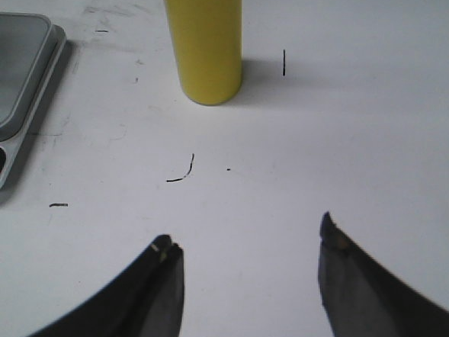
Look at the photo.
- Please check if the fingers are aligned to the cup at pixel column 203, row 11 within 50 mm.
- No
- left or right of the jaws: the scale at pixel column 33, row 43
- Left
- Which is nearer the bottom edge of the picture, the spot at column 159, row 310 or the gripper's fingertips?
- The spot at column 159, row 310
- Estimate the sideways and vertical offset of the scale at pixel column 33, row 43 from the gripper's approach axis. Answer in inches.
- Left 8.2 in / up 1.8 in
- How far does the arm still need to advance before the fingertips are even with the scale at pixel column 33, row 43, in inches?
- 11.2 in
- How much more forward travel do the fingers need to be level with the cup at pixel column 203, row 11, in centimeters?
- 20.0 cm
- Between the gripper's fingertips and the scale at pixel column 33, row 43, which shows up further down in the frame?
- The gripper's fingertips
